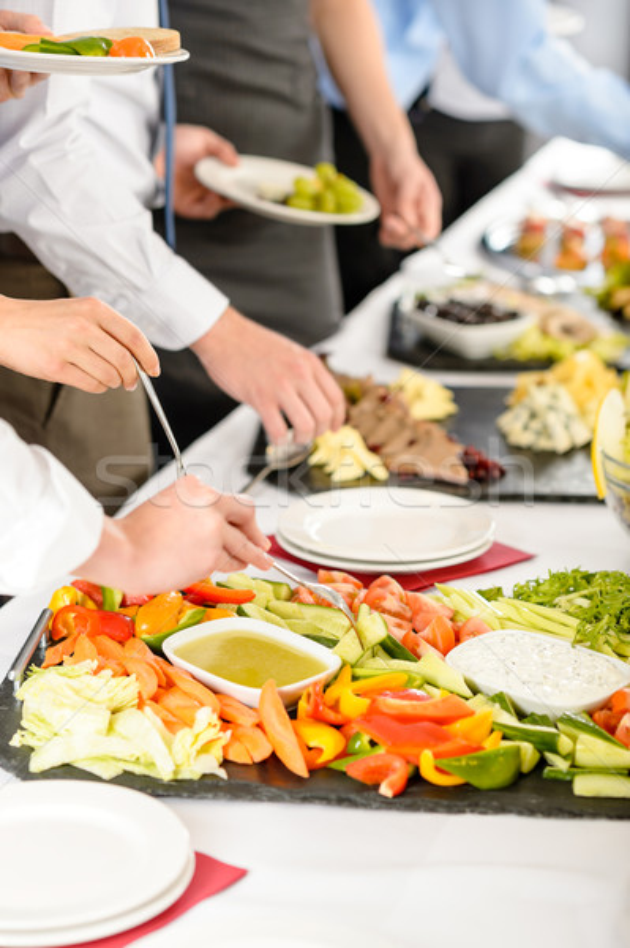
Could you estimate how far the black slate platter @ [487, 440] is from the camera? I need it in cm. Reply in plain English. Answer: That's 198 cm.
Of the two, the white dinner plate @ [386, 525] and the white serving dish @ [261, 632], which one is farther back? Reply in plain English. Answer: It's the white dinner plate.
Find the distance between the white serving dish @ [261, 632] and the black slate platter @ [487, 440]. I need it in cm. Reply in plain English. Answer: They're about 64 cm apart.
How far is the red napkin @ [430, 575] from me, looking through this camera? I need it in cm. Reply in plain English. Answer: Roughly 161 cm from the viewpoint.
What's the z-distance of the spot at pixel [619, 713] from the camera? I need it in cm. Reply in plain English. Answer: It's 132 cm away.
